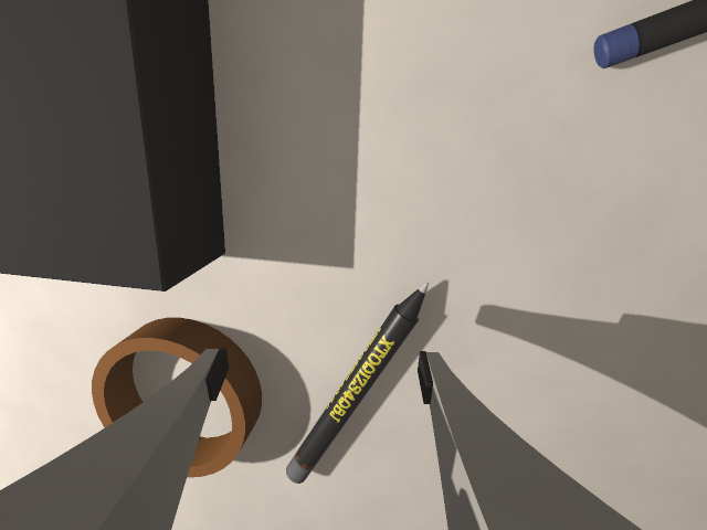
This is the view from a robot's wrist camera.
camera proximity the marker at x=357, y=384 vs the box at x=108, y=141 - the box
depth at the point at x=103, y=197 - 16 cm
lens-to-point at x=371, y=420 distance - 23 cm
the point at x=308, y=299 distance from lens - 22 cm
